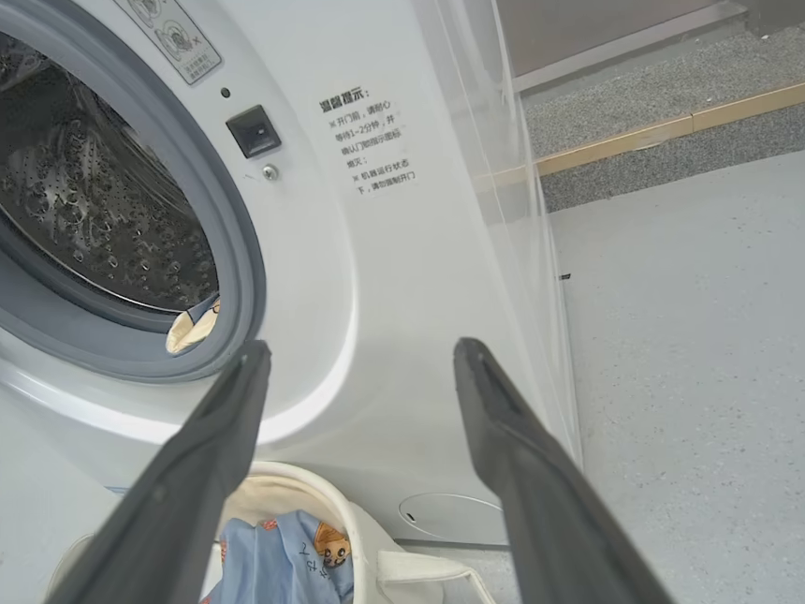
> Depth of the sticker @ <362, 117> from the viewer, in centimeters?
Its depth is about 20.0 centimeters.
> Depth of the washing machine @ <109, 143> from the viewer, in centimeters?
Its depth is about 62.5 centimeters.
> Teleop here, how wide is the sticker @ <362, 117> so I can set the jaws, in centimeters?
Something like 3.3 centimeters.
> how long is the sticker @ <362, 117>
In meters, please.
0.049 meters.
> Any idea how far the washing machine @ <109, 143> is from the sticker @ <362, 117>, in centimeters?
About 56.0 centimeters apart.
